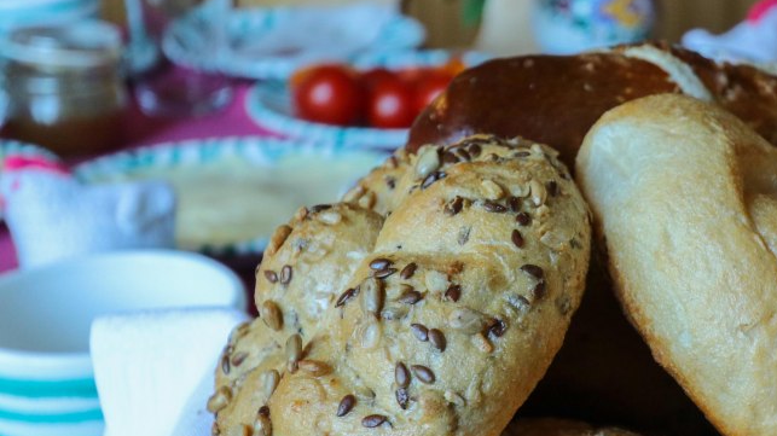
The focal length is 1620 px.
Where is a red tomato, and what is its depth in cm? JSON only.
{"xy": [329, 96], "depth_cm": 129.8}
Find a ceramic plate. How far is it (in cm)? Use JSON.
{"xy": [237, 184], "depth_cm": 114.9}
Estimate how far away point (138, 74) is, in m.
1.416
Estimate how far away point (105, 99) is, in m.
1.237
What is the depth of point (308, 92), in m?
1.294
